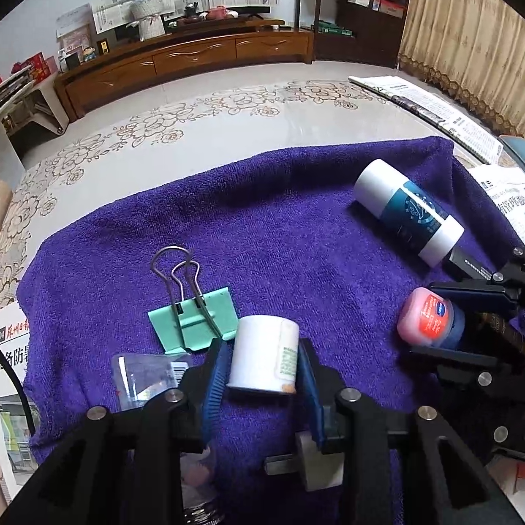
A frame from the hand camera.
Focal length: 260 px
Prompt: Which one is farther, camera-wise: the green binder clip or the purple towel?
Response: The purple towel is more distant.

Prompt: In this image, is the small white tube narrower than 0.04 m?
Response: yes

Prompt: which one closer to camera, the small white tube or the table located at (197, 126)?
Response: That's the small white tube.

